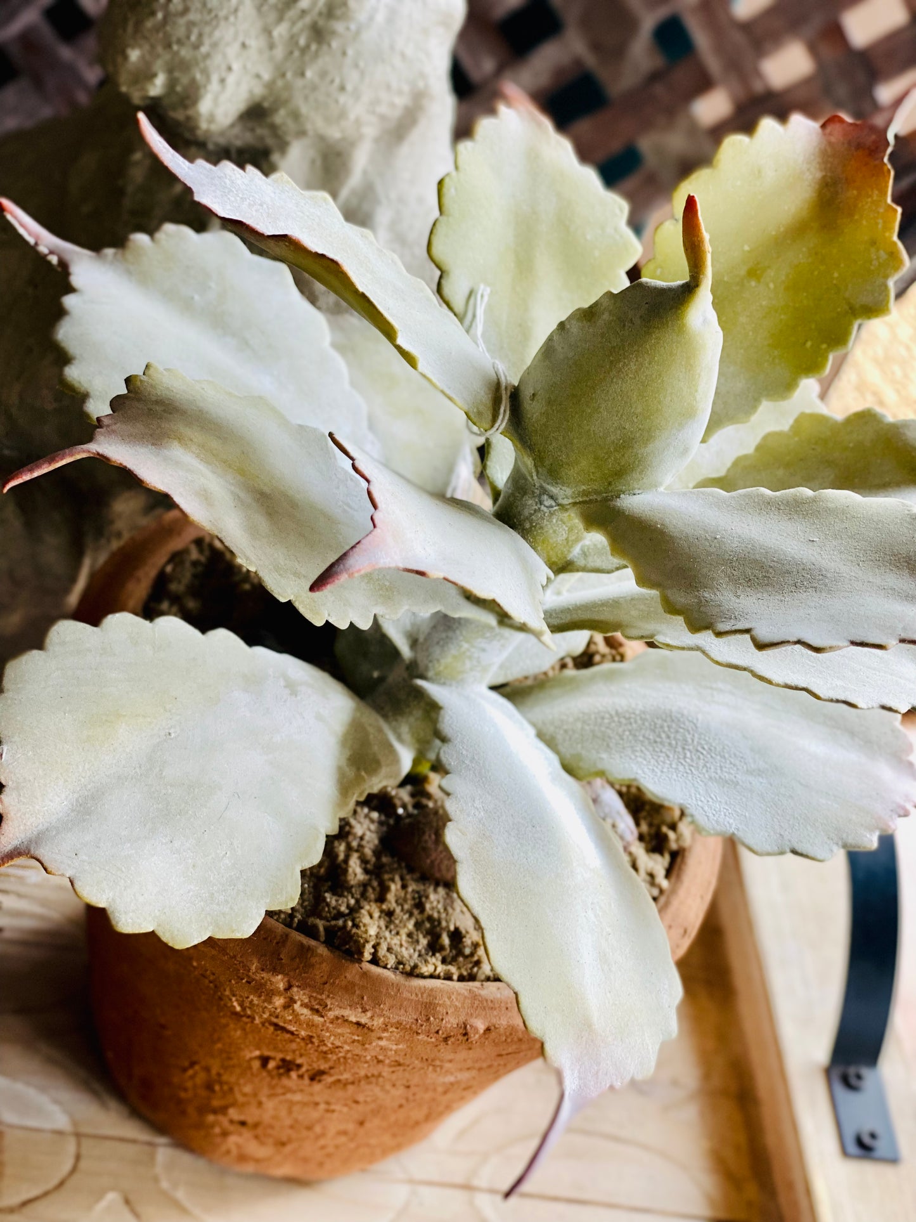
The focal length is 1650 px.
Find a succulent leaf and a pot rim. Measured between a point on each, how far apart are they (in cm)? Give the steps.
Succulent leaf: at (552, 898), depth ≈ 29.3 cm
Pot rim: at (132, 597), depth ≈ 36.2 cm
Offset across the image ≈ 10.4 cm
Depth offset = 36.2 - 29.3 = 6.9 cm
Total distance = √(offset across the image² + depth offset²) = √(10.4² + 6.9²) = 12.5 cm
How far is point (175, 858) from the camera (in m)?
0.280
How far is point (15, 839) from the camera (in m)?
0.267
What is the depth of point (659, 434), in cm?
28.6
